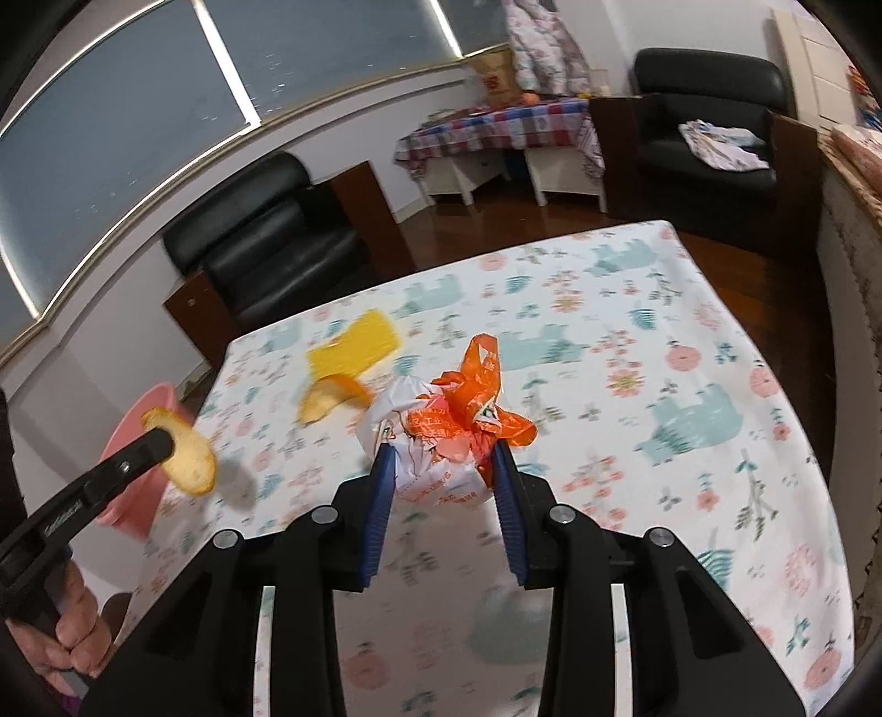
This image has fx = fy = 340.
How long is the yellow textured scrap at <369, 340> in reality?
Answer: 8.0 cm
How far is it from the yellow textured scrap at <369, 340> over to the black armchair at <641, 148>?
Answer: 128.9 cm
